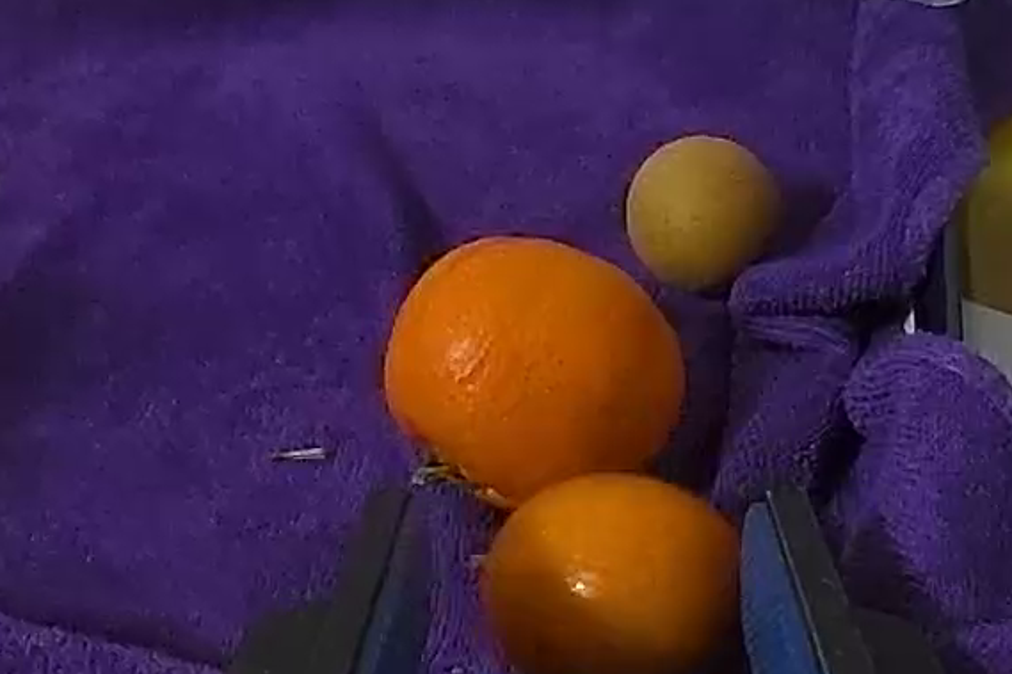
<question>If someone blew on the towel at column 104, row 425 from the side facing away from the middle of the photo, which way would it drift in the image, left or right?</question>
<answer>Right.</answer>
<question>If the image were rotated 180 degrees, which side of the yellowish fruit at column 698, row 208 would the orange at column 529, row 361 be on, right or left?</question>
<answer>Right.</answer>
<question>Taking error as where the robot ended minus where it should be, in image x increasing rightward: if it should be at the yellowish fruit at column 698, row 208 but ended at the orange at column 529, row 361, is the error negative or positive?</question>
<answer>Negative.</answer>
